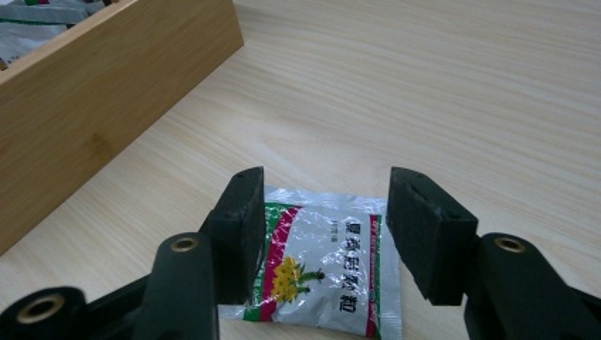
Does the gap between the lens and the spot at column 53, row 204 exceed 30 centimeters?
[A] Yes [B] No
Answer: [B] No
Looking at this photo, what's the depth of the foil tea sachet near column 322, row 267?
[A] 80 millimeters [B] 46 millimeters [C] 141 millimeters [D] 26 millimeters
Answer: [C] 141 millimeters
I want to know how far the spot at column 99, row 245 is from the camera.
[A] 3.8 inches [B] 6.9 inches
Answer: [B] 6.9 inches
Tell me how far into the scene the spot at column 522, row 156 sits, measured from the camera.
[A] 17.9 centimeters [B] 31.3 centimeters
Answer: [A] 17.9 centimeters
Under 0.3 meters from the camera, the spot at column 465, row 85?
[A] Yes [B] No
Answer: [A] Yes
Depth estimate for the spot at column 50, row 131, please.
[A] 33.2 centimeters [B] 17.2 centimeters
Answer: [B] 17.2 centimeters
